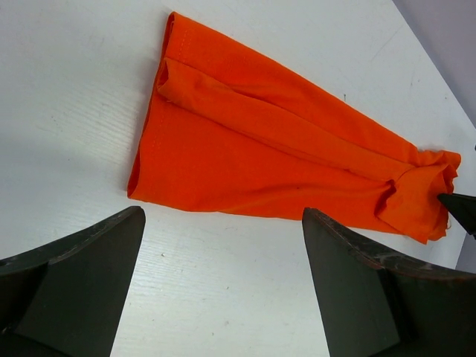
Q1. How far do I shift left or right to line up with the cloth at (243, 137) in cm?
A1. Right by 1.6 cm.

Q2. Along the gripper's pointing direction, how far is the fingertip plane from the cloth?
[A] 60.3 cm [B] 23.7 cm [C] 14.8 cm [D] 37.8 cm
A2. [C]

